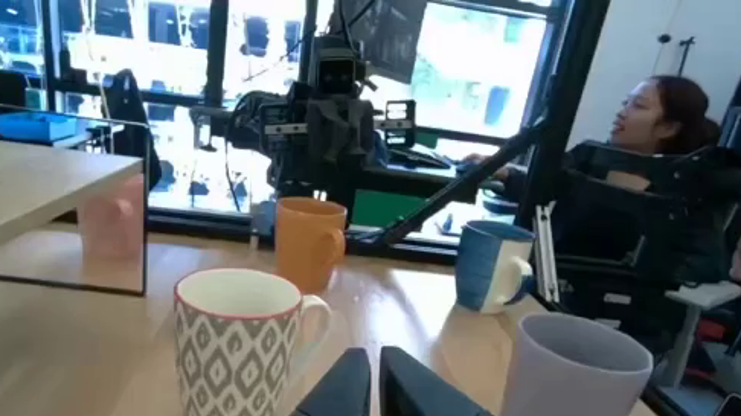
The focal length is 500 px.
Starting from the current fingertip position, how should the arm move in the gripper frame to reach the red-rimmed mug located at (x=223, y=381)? 7.5 centimetres to the left, 11.1 centimetres down and 17.3 centimetres forward, relative to the hand.
